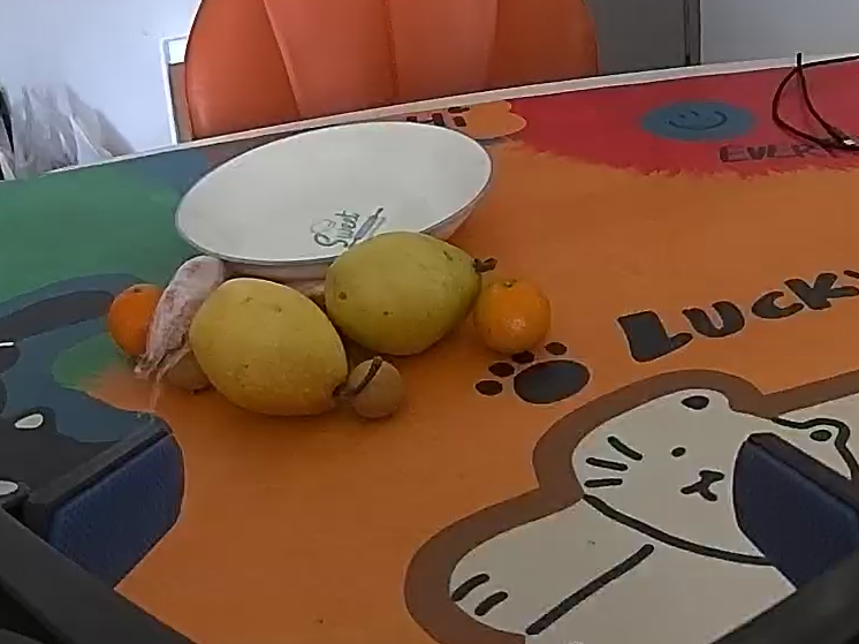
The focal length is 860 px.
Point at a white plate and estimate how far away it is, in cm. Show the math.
Location: (286, 206)
Edge pixels: (189, 243), (483, 148)
Apparent size = √((483 - 189)² + (243 - 148)²) = 309 px
Real size ≈ 19.9 cm
Distance from the camera = focal length × real size / apparent size = 860 × 19.9 / 309 = 55.4 cm
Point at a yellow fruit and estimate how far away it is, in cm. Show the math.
Location: (266, 347)
Edge pixels: (196, 315), (343, 382)
Apparent size = √((343 - 196)² + (382 - 315)²) = 162 px
Real size ≈ 7.6 cm
Distance from the camera = focal length × real size / apparent size = 860 × 7.6 / 162 = 40.3 cm
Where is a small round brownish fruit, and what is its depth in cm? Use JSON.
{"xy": [374, 388], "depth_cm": 38.3}
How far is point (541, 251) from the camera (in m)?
0.516
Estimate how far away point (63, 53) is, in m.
2.047
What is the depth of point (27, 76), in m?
2.058
